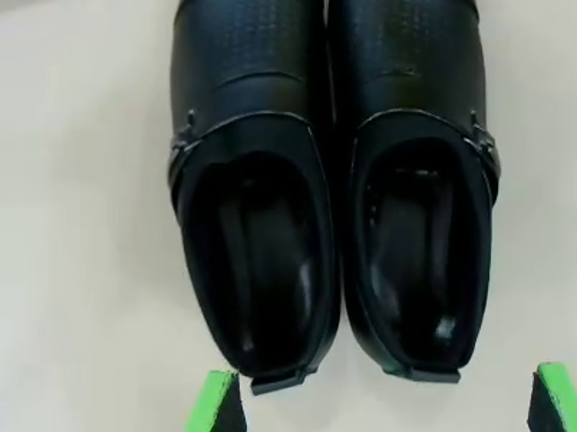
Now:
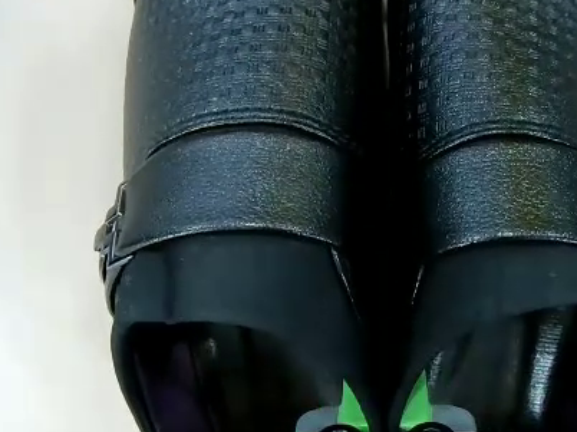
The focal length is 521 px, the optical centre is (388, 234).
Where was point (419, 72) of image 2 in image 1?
[348, 51]
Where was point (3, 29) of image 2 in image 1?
[64, 39]
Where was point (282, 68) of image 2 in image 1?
[276, 49]
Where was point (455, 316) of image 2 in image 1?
[369, 157]
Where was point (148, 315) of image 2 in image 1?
[213, 162]
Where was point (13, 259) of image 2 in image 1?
[64, 204]
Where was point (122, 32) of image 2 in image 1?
[157, 43]
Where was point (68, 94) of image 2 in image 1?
[116, 83]
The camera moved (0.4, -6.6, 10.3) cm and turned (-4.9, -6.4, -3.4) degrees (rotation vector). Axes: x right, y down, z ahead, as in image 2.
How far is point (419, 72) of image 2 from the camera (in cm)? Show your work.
Match in image 1: (348, 51)
Lens distortion: too large to triangulate
Estimated depth ≈ 12.6 cm
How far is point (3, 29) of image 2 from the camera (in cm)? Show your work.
Match in image 1: (64, 39)
Lens distortion: too large to triangulate
Estimated depth ≈ 16.9 cm
